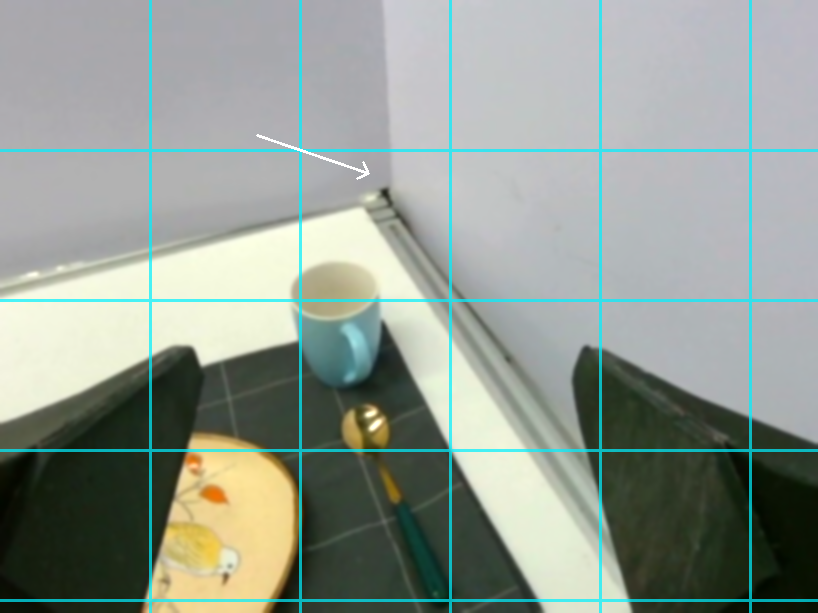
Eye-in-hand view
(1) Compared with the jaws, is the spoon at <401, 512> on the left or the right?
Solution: Right
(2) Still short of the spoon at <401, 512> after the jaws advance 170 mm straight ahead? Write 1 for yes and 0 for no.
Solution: 0
